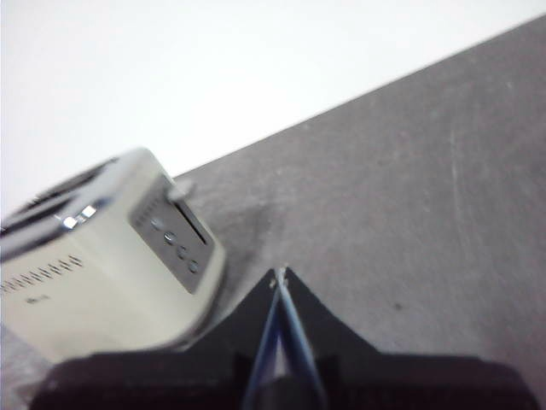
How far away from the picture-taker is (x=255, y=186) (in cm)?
65.4

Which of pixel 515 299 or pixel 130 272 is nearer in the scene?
pixel 515 299

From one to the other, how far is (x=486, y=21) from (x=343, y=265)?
0.528 meters

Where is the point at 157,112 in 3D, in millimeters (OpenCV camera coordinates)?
(-261, -195, 823)

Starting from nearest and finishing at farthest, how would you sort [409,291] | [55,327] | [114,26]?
[409,291] → [55,327] → [114,26]

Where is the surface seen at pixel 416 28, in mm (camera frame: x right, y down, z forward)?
(237, -303, 669)

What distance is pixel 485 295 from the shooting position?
29.5 centimetres

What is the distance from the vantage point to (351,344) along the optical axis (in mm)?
83

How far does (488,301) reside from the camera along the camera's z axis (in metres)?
0.290

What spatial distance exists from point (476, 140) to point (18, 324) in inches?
22.16

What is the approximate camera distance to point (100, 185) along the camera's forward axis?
36.5cm

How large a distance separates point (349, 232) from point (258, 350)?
0.361 m

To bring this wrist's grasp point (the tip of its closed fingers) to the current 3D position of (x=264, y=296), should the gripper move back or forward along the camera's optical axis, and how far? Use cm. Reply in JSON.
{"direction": "back", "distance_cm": 1.8}

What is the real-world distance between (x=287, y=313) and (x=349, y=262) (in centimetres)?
29.9

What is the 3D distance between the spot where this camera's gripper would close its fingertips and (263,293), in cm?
1.7

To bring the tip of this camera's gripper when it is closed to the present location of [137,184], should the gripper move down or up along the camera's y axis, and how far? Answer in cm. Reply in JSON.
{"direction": "up", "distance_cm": 4.8}

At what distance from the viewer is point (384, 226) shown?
1.352ft

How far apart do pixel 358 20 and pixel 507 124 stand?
34.2cm

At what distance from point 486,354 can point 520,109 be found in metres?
0.328

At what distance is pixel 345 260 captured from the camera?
40.0 cm

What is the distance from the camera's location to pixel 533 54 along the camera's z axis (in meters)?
0.553

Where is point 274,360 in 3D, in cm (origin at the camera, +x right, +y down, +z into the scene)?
(-0.2, 4.5, 11.1)

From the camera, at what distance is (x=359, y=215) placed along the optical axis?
1.469 ft

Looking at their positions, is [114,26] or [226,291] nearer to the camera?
[226,291]

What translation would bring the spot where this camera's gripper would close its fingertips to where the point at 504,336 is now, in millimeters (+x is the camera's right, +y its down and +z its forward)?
(153, 61, 141)

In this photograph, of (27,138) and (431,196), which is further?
(27,138)

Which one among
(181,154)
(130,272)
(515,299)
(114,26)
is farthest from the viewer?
(181,154)
